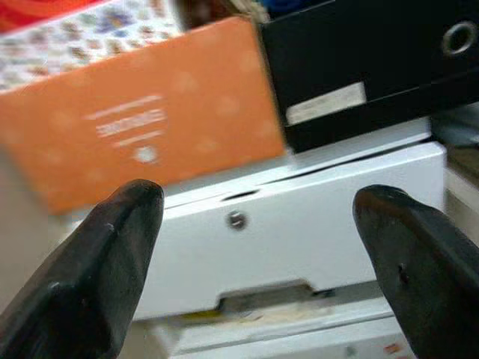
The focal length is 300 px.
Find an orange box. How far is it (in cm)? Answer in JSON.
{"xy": [175, 110], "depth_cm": 29.0}
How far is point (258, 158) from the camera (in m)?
0.309
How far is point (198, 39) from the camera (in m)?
0.261
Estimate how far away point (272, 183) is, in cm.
32.1
